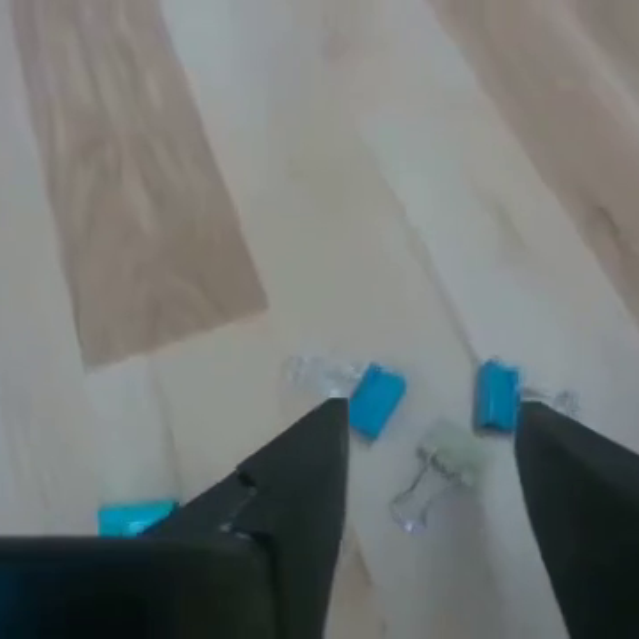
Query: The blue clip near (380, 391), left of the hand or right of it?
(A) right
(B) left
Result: (B)
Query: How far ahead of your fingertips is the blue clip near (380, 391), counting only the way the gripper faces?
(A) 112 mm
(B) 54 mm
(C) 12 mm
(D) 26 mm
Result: (D)
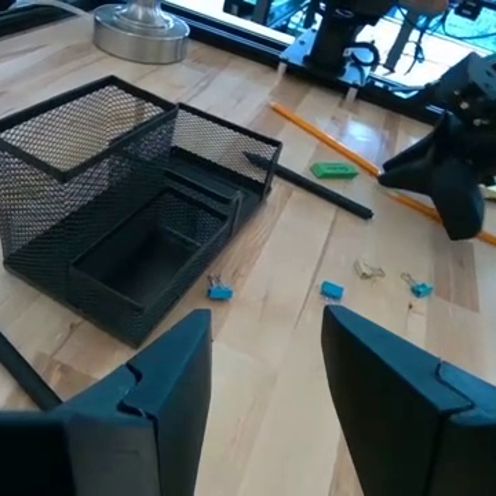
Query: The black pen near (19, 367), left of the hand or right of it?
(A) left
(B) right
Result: (A)
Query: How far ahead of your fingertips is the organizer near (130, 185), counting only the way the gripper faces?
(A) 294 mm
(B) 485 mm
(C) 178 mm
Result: (C)
